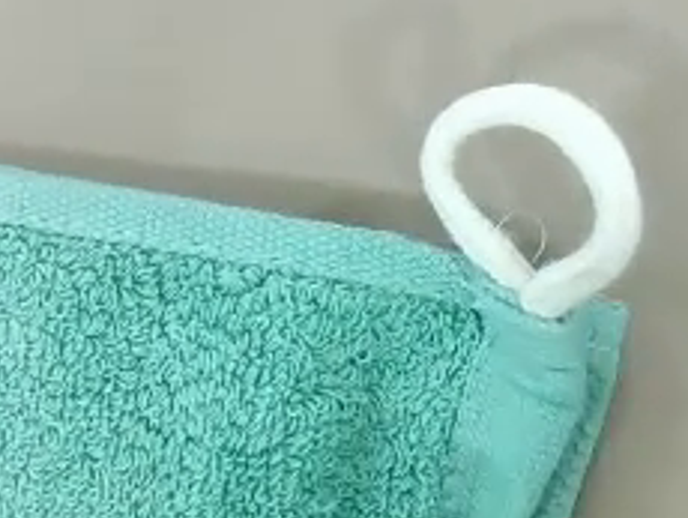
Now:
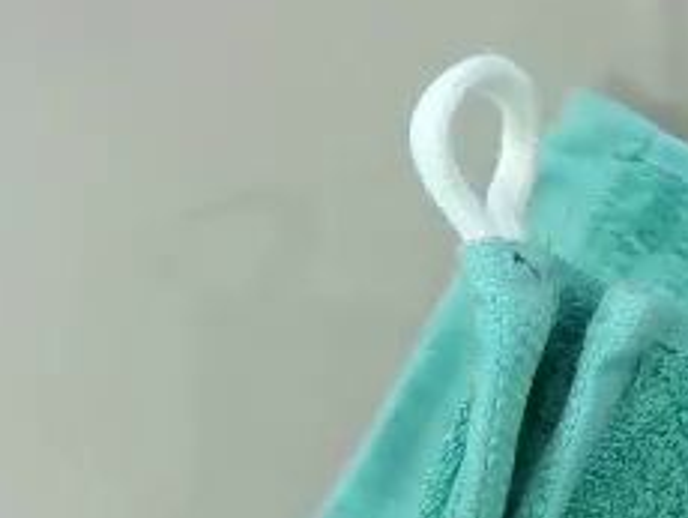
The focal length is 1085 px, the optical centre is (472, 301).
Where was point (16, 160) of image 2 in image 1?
out of view
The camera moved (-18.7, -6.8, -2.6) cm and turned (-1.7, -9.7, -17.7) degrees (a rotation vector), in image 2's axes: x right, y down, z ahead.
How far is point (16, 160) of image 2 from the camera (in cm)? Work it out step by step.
Same point in image 1: out of view, so can't triangulate
Estimated depth ≈ 25.2 cm
